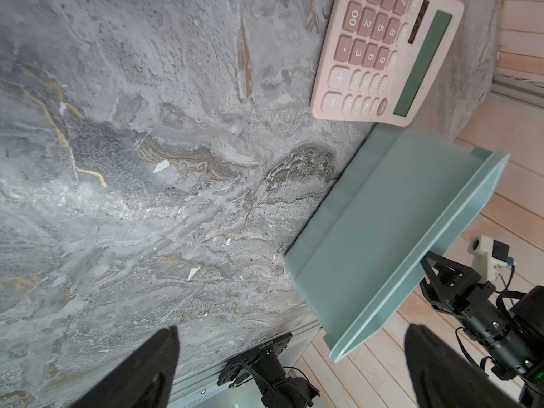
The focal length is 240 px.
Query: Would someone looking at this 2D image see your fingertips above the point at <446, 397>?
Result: yes
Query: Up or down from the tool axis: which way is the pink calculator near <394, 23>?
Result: up
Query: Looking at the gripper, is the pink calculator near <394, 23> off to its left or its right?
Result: right
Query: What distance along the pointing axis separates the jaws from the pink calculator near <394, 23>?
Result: around 198 mm
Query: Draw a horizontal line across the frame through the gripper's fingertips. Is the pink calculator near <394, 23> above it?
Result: yes
